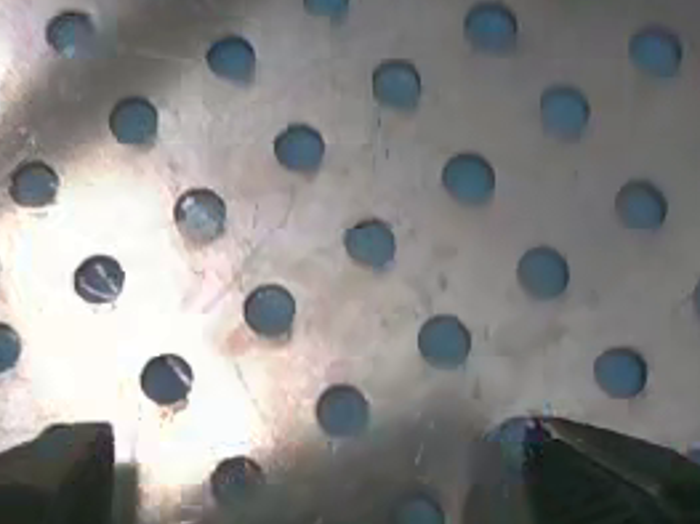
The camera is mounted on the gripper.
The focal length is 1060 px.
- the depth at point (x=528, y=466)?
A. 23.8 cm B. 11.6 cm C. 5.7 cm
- B. 11.6 cm
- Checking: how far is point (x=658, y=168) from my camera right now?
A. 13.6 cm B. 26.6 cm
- A. 13.6 cm
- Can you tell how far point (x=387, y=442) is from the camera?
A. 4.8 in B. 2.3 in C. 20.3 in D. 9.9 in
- A. 4.8 in
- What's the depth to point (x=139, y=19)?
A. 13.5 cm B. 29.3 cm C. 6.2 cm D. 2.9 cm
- A. 13.5 cm
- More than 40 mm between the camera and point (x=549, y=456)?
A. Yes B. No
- A. Yes
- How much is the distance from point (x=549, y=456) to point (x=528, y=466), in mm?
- 8 mm
